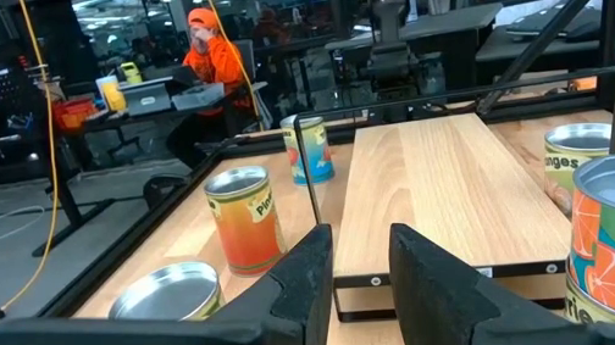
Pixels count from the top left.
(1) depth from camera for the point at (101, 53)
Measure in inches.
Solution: 129.5
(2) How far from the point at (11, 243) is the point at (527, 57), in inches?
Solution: 140.3
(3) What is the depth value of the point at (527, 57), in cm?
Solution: 64.9
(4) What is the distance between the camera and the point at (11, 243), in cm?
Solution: 300.5
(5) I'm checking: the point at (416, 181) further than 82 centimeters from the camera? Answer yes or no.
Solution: No.
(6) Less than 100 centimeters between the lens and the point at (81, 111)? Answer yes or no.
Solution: No.
